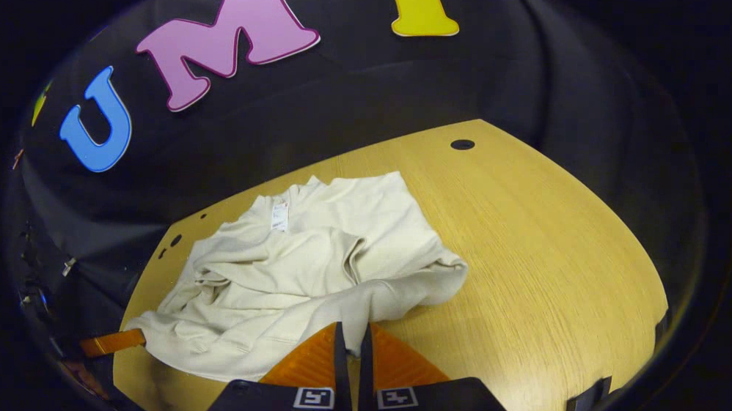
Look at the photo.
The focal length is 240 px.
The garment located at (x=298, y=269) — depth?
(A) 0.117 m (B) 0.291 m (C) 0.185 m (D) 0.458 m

B

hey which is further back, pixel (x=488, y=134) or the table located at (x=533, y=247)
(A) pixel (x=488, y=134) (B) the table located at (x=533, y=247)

A

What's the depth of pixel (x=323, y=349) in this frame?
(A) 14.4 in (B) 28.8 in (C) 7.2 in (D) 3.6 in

D

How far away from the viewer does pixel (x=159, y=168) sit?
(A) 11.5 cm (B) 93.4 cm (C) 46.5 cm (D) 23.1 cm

C

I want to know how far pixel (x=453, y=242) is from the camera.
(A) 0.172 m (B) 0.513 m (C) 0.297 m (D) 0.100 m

C

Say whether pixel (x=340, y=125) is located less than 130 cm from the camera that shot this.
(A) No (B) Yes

B

